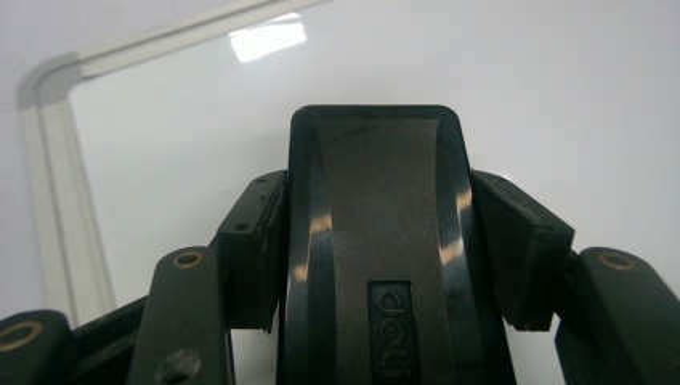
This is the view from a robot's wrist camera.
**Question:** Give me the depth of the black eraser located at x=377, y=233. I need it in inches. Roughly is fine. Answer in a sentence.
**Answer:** The estimated depth of the black eraser located at x=377, y=233 from the camera is 3in.

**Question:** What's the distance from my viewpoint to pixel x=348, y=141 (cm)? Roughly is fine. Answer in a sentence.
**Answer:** Seen from the camera, pixel x=348, y=141 lies at a depth of 9cm.

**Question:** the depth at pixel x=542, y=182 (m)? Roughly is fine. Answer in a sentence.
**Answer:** Relative to the camera, pixel x=542, y=182 sits at a depth of 0.12m.

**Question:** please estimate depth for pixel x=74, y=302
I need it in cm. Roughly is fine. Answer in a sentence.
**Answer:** The estimated depth of pixel x=74, y=302 from the camera is 10cm.

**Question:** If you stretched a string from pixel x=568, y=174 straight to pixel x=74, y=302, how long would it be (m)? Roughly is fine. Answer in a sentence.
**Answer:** The real-world distance between pixel x=568, y=174 and pixel x=74, y=302 is approximately 0.17m.

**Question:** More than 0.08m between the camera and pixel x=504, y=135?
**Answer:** Yes.

